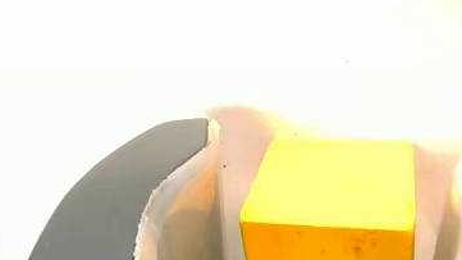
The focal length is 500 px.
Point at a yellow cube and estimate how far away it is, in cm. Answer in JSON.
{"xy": [329, 209], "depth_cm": 11.5}
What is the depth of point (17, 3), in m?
0.153
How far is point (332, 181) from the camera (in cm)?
12.3
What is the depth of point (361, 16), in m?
0.125
